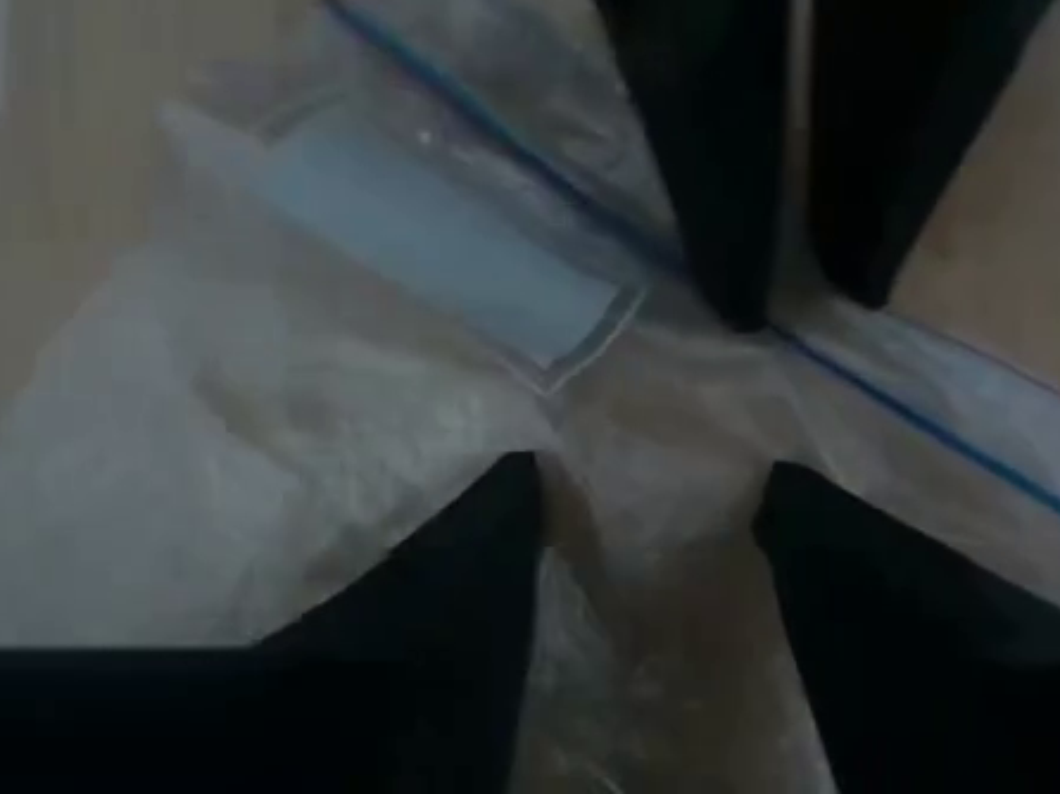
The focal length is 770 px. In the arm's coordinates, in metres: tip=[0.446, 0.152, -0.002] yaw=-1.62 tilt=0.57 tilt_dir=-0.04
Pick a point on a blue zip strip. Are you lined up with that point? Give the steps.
Blue zip strip: pixel (374, 34)
Where the gripper would land: (644, 498)
Error right in the picture ≈ -0.040 m
Error up in the picture ≈ 0.069 m
Picture right, in the arm's axes = (cos(yaw), sin(yaw)) = (cos(-1.62), sin(-1.62)) = (-0.049, -0.999)
Picture up, in the arm's axes = (-sin(yaw), cos(yaw)) = (0.999, -0.049)
Move = error right × picture right + error up × picture up = -0.040 × (-0.049, -0.999) + 0.069 × (0.999, -0.049) = (0.071, 0.037) m
New position = tip + move = (0.446, 0.152) + (0.071, 0.037) = (0.517, 0.189) m
Length of the move = √(0.071² + 0.037²) = 0.080 m
Lined up (within 0.02 m)? 0.080 ≥ 0.02, so no
